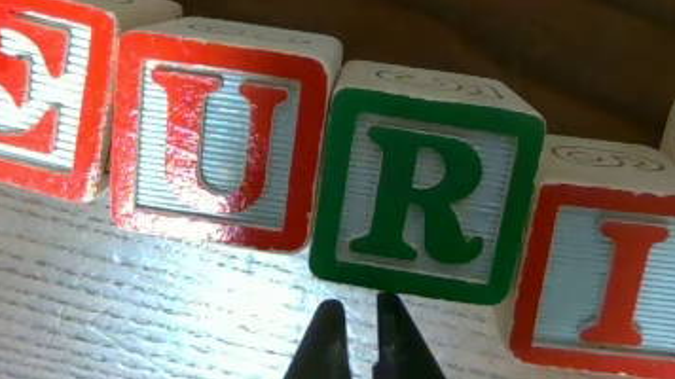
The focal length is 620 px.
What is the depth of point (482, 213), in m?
0.087
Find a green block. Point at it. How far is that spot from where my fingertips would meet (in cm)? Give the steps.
Where the fingertips would meet: pixel (341, 351), depth ≈ 9.5 cm
Green block: pixel (435, 135), depth ≈ 8.5 cm
Ahead = object depth - fingertip depth = 8.5 - 9.5 = -1.0 cm
Right of the fingertips ≈ 1.3 cm
Down from the fingertips ≈ -3.4 cm
Total distance = sqrt(ahead^2 + right^2 + down^2) = sqrt((-1.0)^2 + 1.3^2 + (-3.4)^2) = 3.8 cm
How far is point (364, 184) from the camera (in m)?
0.088
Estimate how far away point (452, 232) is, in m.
0.088
